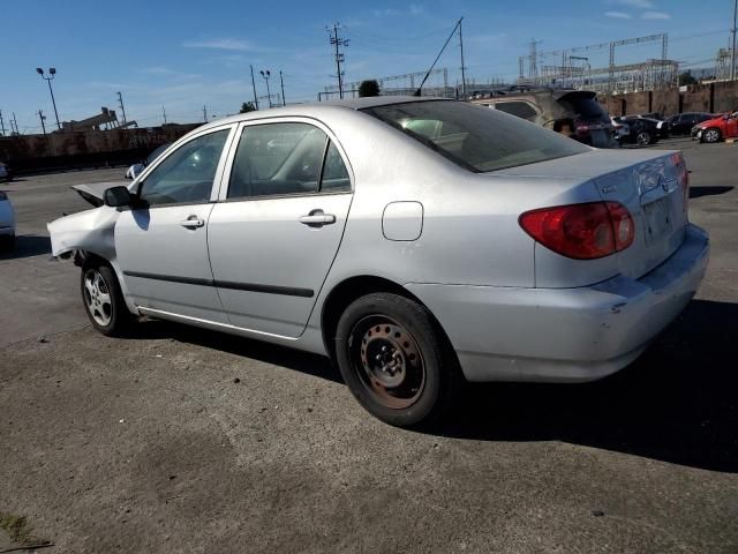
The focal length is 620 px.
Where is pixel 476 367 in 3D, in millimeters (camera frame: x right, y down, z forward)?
(490, 411, 2836)

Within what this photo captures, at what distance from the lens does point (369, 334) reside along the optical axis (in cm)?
320

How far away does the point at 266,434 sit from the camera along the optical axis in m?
3.31

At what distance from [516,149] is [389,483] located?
6.08ft

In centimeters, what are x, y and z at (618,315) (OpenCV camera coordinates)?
(100, 15, 249)

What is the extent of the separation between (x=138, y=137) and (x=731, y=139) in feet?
153

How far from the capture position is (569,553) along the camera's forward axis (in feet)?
7.25

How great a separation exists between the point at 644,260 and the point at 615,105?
2137 inches

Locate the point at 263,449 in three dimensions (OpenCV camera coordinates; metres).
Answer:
(-0.53, 0.87, 3.16)

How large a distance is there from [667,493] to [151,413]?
274cm

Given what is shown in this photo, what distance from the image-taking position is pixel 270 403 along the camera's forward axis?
3686 millimetres

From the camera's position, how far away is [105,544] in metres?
2.52

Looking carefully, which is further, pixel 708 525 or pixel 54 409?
pixel 54 409

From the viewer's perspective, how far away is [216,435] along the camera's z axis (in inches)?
132

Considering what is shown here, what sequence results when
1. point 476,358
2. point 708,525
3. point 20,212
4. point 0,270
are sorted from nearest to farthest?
1. point 708,525
2. point 476,358
3. point 0,270
4. point 20,212

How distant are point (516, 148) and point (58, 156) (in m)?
54.6

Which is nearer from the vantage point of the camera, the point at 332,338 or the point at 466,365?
the point at 466,365

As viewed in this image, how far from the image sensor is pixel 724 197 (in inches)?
396

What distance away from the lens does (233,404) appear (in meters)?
3.72

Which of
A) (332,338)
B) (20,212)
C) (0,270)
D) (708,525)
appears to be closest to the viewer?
(708,525)

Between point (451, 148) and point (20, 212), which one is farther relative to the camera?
point (20, 212)

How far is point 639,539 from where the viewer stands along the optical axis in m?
2.24

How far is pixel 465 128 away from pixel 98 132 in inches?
2226
